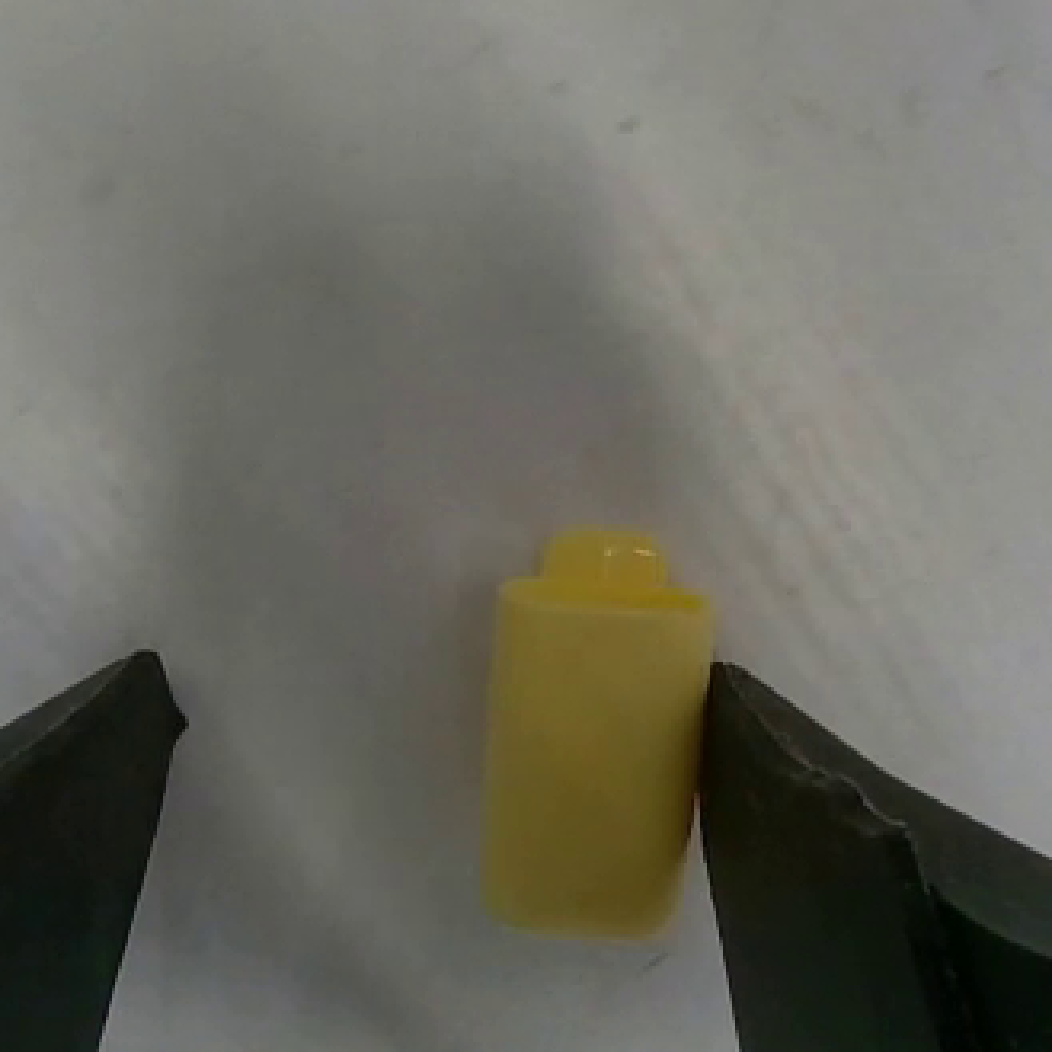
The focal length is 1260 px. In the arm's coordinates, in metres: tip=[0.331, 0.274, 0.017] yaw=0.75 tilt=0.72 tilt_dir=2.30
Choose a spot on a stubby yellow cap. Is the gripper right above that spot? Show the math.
Stubby yellow cap: at (593, 756)
Spot straight below the gripper: (427, 689)
Offset right in the picture ≈ 0.019 m
Offset up in the picture ≈ -0.004 m
Picture right, in the arm's axes = (cos(yaw), sin(yaw)) = (cos(0.75), sin(0.75)) = (0.732, 0.682)
Picture up, in the arm's axes = (-sin(yaw), cos(yaw)) = (-0.682, 0.732)
Move = offset right × picture right + offset up × picture up = 0.019 × (0.732, 0.682) + (-0.004) × (-0.682, 0.732) = (0.017, 0.010) m
New position = tip + move = (0.331, 0.274) + (0.017, 0.010) = (0.348, 0.284) m
Length of the move = √(0.017² + 0.010²) = 0.01972 m
Lined up (within 0.02 m)? 0.01972 < 0.02, so yes
